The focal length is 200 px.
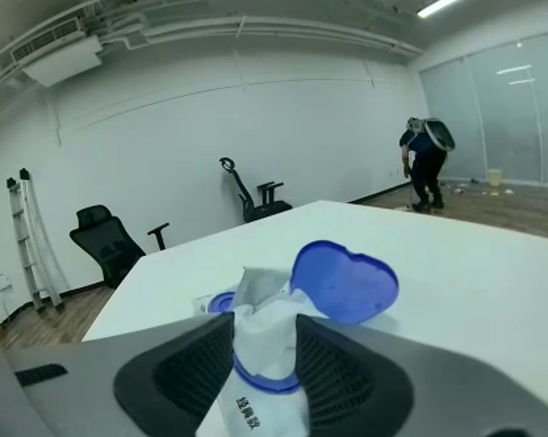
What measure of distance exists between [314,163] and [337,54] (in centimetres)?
206.0

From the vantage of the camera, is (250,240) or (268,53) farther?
(268,53)

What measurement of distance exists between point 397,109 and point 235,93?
313.0 cm

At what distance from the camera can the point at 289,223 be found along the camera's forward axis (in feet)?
1.627

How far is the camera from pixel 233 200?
8.432 feet

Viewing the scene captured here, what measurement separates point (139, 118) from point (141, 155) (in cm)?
48.1

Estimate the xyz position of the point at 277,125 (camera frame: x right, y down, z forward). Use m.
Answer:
(0.064, -1.300, 2.619)

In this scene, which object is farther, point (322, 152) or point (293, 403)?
point (322, 152)

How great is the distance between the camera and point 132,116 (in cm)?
199.1

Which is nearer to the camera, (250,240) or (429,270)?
(429,270)

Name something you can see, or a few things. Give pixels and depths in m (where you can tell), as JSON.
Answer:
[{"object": "white wipe tuft", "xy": [266, 309]}, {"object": "lid", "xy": [346, 281], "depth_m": 0.162}]

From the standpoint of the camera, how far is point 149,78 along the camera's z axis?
6.482ft

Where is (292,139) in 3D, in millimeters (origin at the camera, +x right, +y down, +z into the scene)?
(268, -1121, 2714)

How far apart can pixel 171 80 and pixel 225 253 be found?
279.8 cm

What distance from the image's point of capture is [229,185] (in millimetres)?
2525

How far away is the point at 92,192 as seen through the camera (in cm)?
194.9

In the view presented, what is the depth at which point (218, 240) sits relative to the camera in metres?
0.487

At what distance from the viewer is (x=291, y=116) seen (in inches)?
104.74
